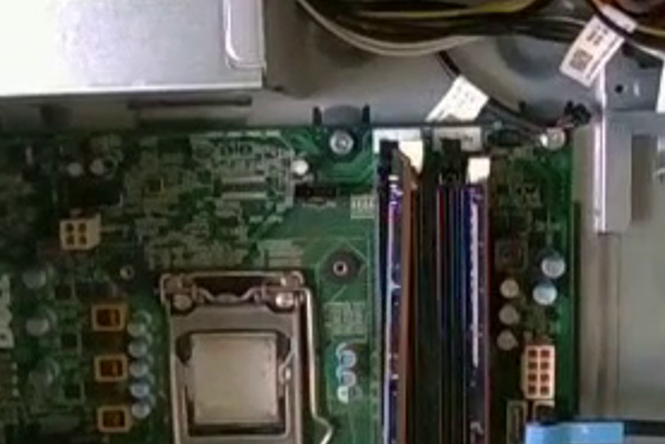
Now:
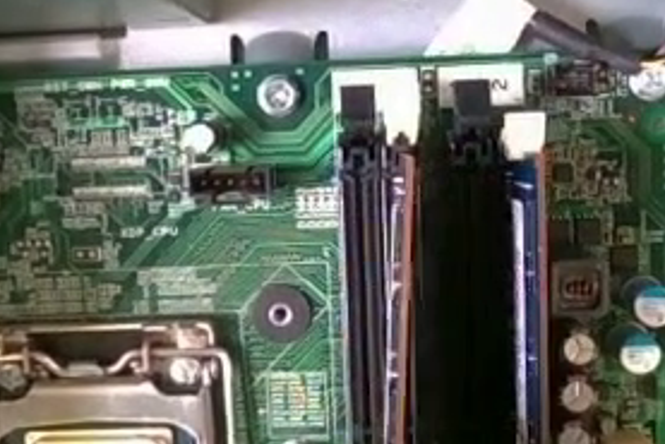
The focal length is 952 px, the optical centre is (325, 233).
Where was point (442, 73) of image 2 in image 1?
[435, 132]
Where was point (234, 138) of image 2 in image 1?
[316, 166]
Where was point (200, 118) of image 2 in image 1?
[297, 155]
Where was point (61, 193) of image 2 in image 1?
[215, 196]
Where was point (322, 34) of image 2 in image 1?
[367, 107]
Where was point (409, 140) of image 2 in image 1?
[416, 170]
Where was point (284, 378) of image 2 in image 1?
[341, 305]
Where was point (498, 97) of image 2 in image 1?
[466, 146]
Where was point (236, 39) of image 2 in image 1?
[316, 109]
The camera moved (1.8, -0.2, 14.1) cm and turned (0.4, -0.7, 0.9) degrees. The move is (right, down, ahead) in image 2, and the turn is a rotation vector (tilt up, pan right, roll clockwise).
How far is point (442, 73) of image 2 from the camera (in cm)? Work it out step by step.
Same point in image 1: (435, 132)
Lens distortion: small
With the camera's turn undone = (435, 132) rotated by (-0.4, 0.7, -0.9) degrees = (445, 137)
Disparity in y = 137 − 73 = 64 px
Pixels from centre = 137 − 233 = -96 px
Depth = (focal length × move down − pixels from centre × move ahead) / disparity = (952 × (-0.2) − (-96) × 14.1) / 64 = (-190.4 − (-1353.6)) / 64 = 1163.2 / 64 = 18.2 cm
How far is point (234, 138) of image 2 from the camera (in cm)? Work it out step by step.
Same point in image 1: (316, 166)
Lens distortion: small
With the camera's turn undone = (316, 166) rotated by (-0.4, 0.7, -0.9) degrees = (327, 173)
Disparity in x = 327 − 234 = 93 px
Pixels from centre = 327 − 325 = 2 px
Depth = (focal length × move right − pixels from centre × move ahead) / disparity = (952 × 1.8 − 2 × 14.1) / 93 = (1713.6 − 28.2) / 93 = 1685.4 / 93 = 18.1 cm
